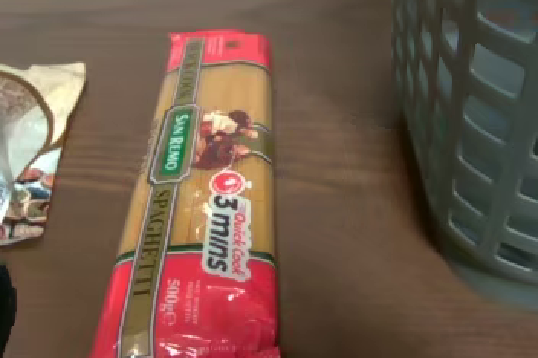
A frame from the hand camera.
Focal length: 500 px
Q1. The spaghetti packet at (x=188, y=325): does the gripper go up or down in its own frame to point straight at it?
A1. It's down in the gripper's frame.

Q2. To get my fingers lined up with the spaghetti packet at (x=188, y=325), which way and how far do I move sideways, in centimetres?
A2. 2.7 centimetres to the left, roughly.

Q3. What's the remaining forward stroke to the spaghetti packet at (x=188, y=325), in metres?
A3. 0.089 metres forward.

